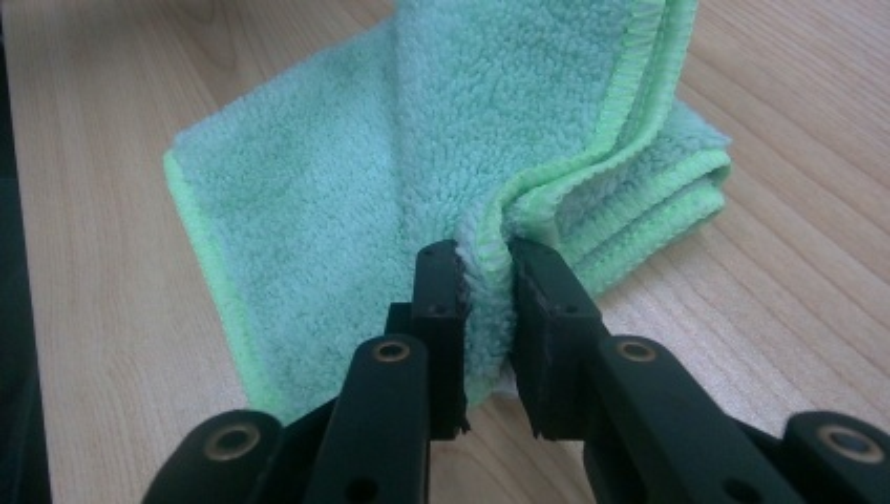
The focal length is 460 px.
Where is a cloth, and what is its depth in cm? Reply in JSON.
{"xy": [347, 211], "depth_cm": 13.2}
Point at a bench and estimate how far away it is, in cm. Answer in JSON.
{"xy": [93, 261], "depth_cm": 16.0}
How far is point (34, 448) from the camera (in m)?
0.134
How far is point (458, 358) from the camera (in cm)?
7.6
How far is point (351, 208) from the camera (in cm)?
13.2
